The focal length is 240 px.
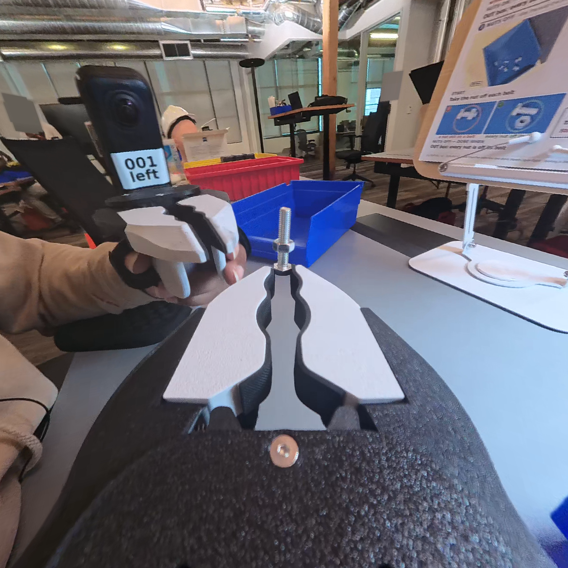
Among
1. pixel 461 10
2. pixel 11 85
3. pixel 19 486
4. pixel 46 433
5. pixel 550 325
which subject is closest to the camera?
pixel 19 486

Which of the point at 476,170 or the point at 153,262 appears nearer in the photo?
the point at 153,262

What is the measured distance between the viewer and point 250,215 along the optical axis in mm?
567

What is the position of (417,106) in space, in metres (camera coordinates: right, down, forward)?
(2.532, -3.374, 4.518)

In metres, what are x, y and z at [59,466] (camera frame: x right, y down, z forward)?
(-0.195, 0.158, 0.207)

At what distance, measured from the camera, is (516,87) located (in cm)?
28.4

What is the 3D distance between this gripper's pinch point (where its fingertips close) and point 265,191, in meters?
0.505

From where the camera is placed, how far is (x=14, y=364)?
0.236 metres

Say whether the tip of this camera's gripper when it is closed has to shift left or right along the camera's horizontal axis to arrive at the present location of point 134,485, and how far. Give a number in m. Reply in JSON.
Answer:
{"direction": "left", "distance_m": 0.028}

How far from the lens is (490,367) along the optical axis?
0.247 meters

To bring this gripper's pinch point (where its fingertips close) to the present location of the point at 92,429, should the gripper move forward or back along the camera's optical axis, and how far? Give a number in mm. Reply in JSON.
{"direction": "back", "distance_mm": 87}

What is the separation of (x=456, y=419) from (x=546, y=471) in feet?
0.702

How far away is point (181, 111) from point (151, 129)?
163.2cm

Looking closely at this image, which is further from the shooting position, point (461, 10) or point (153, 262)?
point (461, 10)

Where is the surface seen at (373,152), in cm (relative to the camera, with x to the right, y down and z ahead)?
(144.9, -213.6, 387.1)

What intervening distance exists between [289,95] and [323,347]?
4.154 meters

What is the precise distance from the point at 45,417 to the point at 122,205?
0.244 metres

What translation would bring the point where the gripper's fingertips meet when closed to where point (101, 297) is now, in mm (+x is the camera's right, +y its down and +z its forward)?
(-239, 25, 169)

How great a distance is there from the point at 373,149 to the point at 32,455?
462.4cm

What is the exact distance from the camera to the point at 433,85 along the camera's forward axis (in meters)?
1.596

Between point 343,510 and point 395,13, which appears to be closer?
point 343,510

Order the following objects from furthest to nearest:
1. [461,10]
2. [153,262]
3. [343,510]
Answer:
[461,10]
[153,262]
[343,510]

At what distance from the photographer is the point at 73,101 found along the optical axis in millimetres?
3777

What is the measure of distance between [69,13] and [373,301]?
21.359ft

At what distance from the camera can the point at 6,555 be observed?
15.7cm

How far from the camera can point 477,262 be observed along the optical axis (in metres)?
0.404

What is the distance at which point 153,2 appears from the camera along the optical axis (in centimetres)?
384.6
